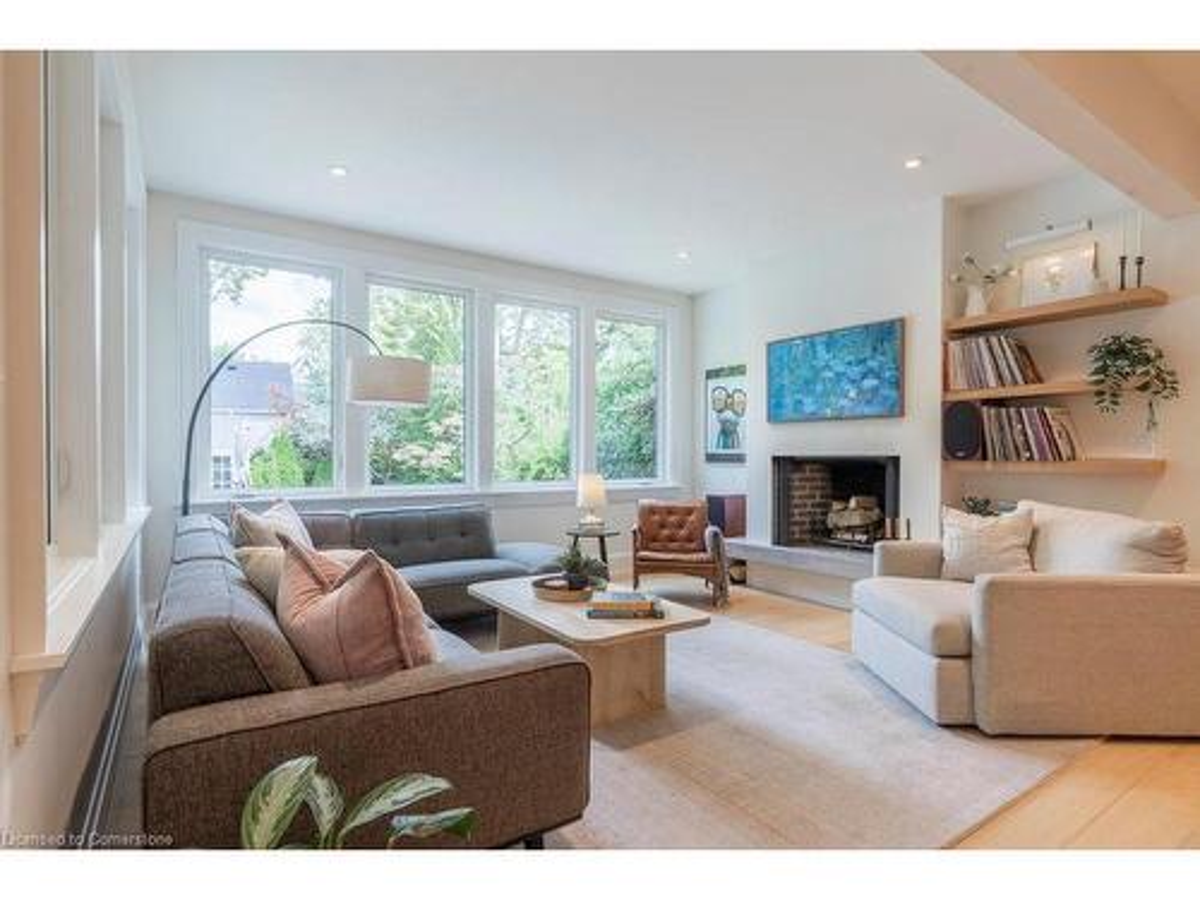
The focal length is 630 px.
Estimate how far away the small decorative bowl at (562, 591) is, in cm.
287.3
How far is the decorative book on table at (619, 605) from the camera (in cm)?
259.6
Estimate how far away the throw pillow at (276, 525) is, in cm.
269.0
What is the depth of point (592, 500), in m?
4.309
